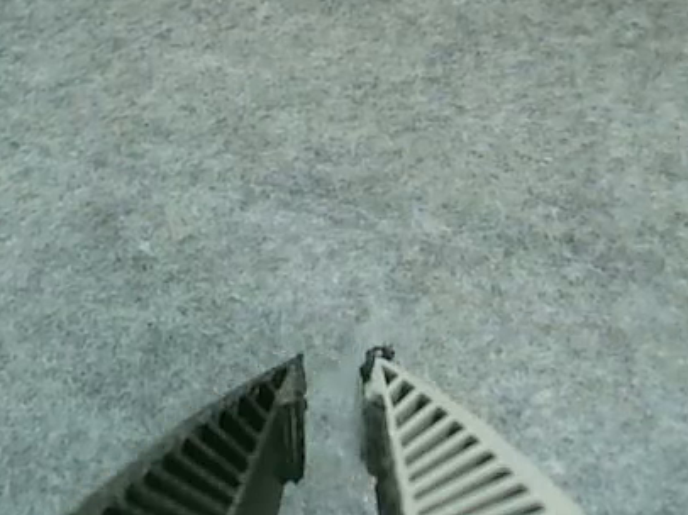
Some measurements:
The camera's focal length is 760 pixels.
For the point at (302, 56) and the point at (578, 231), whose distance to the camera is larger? The point at (302, 56)
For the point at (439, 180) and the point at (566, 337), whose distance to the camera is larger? The point at (439, 180)
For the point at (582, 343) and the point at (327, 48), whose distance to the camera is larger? The point at (327, 48)
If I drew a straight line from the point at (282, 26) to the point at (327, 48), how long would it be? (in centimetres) 2 cm
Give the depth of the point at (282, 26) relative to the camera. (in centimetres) 28 cm
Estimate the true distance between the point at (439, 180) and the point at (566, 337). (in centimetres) 6 cm
